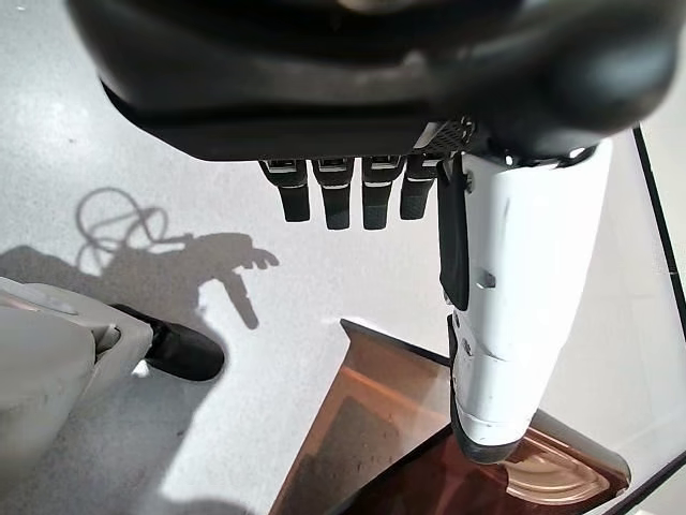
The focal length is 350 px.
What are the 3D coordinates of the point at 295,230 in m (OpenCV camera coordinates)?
(-0.102, -0.040, 0.619)

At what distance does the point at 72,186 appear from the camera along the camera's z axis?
475mm

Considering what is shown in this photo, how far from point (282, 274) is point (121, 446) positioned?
1.016 feet

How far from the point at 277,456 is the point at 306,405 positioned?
3.20 inches

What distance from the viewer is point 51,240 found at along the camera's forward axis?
0.453 m

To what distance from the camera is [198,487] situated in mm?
472

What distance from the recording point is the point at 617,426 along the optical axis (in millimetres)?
960

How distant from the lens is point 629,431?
3.224 ft

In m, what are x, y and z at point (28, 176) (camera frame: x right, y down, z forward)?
(-0.422, -0.099, 0.454)

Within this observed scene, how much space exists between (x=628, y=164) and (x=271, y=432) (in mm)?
1536

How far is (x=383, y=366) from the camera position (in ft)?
2.121

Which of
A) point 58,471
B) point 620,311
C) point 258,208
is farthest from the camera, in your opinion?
point 620,311

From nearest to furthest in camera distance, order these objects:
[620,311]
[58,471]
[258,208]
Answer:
[58,471] < [258,208] < [620,311]

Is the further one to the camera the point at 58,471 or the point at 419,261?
the point at 419,261

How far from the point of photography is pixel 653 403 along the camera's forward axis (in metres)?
1.068

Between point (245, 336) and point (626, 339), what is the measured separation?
3.753 feet

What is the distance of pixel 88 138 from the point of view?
0.495 meters

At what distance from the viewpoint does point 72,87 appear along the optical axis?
0.498m

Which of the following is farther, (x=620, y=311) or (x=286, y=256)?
(x=620, y=311)

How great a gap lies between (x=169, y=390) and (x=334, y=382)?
251 millimetres

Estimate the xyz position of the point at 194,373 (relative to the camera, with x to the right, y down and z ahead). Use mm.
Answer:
(-217, 166, 479)

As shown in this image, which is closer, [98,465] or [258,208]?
[98,465]

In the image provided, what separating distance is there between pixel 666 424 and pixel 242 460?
129.5 cm
